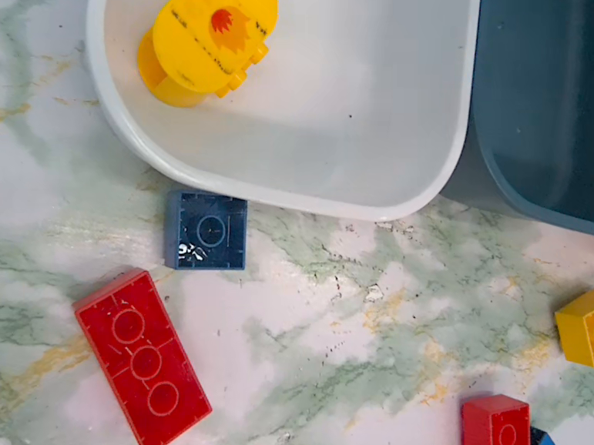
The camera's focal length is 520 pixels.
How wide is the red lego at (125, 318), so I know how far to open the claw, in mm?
Just about 31 millimeters.
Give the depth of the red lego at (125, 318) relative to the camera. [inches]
Approximately 8.3 inches.
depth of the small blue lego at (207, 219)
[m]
The depth is 0.229 meters.
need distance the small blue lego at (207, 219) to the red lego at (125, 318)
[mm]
roughly 52 millimeters
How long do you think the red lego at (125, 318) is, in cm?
It measures roughly 6.6 centimeters.
